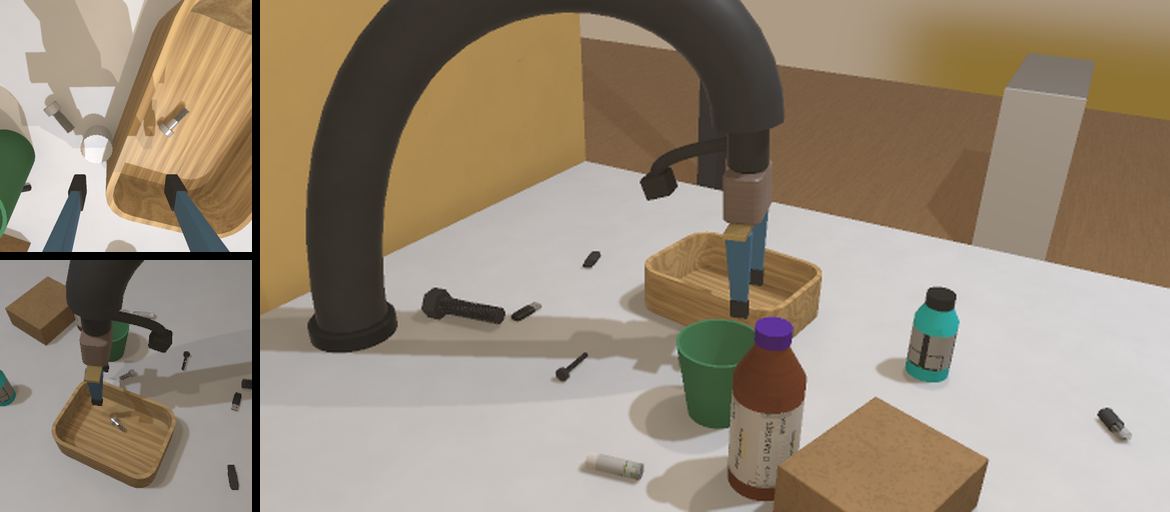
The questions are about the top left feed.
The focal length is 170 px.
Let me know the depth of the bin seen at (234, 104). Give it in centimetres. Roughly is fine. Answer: Roughly 18 cm.
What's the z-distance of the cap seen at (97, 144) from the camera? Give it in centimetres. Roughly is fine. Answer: Around 16 cm.
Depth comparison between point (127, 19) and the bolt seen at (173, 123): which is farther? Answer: The bolt seen at (173, 123) is more distant.
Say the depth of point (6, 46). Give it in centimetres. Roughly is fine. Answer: Looks like 14 cm.
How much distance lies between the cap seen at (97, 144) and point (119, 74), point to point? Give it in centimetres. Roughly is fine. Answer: Close to 7 cm.
